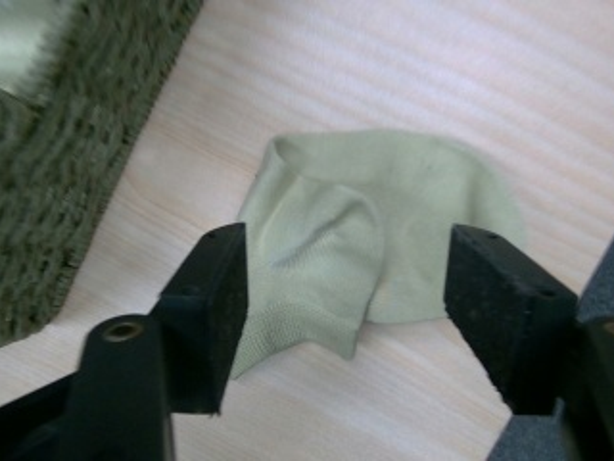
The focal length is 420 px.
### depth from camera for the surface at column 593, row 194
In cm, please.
17.2 centimetres.

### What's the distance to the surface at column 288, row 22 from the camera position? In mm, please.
173 millimetres.

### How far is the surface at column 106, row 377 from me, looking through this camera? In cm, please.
5.7 centimetres.

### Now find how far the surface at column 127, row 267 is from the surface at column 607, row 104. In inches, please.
8.5 inches.

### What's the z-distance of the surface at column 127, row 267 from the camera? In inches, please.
7.2 inches.

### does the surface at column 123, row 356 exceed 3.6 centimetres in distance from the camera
Yes.

